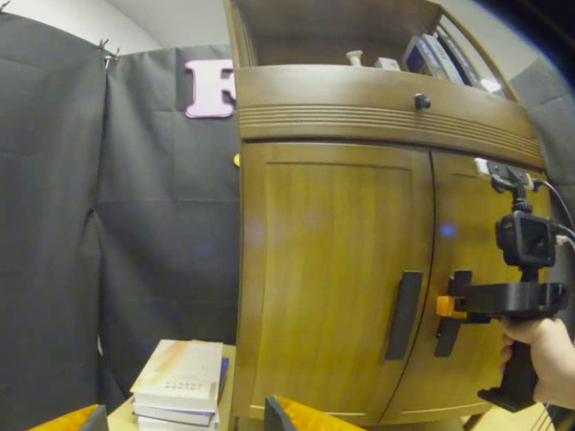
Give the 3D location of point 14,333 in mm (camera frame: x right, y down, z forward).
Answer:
(-704, 347, 462)

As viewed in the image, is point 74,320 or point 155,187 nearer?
point 74,320

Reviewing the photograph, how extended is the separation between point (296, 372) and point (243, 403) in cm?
13.2

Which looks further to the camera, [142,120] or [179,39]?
[179,39]

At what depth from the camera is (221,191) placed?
39.71 inches

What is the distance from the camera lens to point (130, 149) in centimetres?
94.9

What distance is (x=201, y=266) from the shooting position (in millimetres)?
966

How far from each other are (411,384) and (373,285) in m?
0.24

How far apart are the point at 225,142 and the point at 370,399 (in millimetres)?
976

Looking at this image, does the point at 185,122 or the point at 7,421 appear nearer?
the point at 7,421

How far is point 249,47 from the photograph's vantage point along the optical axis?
0.57 m

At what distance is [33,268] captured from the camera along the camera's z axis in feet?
1.90

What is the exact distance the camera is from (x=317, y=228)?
43.5cm

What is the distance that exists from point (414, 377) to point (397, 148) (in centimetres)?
42.9

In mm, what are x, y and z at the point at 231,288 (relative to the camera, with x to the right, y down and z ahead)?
(-189, 286, 973)

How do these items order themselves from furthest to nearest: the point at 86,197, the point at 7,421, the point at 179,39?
the point at 179,39 > the point at 86,197 > the point at 7,421

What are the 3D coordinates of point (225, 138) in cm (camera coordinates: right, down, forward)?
(-20.7, -32.2, 103.4)

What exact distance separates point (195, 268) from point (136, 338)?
383mm

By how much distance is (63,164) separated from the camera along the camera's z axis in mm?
736

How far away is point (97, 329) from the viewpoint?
0.79 m

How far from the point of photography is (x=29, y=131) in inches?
24.05

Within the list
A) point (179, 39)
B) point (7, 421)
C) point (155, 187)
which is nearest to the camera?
point (7, 421)

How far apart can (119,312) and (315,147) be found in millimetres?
921
